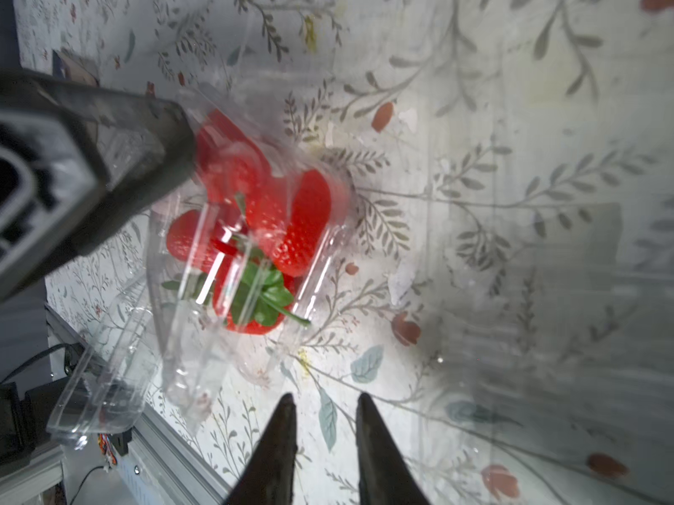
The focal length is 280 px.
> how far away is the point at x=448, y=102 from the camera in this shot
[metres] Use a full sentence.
The point at x=448, y=102 has a depth from the camera of 0.099 metres.
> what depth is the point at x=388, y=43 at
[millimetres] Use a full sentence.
Relative to the camera, the point at x=388, y=43 sits at a depth of 108 millimetres.
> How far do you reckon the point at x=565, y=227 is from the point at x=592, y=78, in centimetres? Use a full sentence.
A string stretched from the point at x=565, y=227 to the point at x=592, y=78 would measure 3.8 centimetres.
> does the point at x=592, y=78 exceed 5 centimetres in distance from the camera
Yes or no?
Yes.
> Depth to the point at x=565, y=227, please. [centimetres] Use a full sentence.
The z-distance from the camera to the point at x=565, y=227 is 8.5 centimetres.
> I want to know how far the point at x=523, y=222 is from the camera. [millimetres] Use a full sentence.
The estimated depth of the point at x=523, y=222 from the camera is 91 millimetres.
